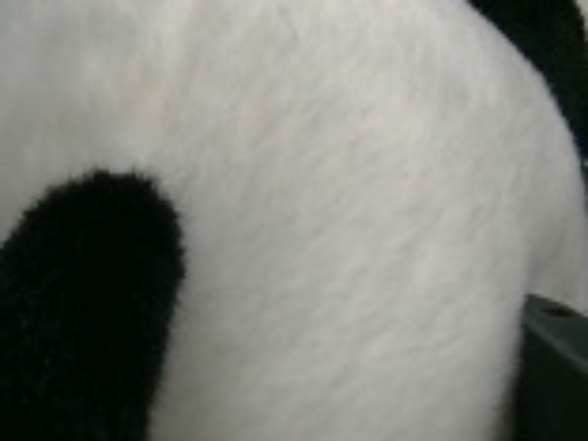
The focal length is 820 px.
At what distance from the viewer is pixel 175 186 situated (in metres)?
0.081

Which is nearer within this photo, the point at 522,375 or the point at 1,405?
the point at 1,405

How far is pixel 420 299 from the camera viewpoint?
85 mm

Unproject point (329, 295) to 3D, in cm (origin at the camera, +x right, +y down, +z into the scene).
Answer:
(0.3, 0.8, 8.1)

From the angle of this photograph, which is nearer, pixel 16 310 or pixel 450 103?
pixel 16 310

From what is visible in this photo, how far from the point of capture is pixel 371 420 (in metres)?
0.081

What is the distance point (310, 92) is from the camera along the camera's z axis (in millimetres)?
86

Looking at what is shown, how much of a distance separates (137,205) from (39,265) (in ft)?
0.036

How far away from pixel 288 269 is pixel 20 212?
29 mm

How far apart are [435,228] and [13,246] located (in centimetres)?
4.3

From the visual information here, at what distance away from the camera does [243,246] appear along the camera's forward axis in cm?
8.0

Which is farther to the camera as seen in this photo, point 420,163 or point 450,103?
point 450,103

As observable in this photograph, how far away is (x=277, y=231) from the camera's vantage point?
8.1 cm

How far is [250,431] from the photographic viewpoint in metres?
0.078

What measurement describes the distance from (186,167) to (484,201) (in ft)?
0.133

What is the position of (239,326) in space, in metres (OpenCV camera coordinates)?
(-0.005, 0.010, 0.079)

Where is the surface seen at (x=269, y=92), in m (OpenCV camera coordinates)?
(-0.003, -0.013, 0.085)

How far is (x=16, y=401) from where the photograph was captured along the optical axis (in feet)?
0.237

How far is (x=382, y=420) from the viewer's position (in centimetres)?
8.2
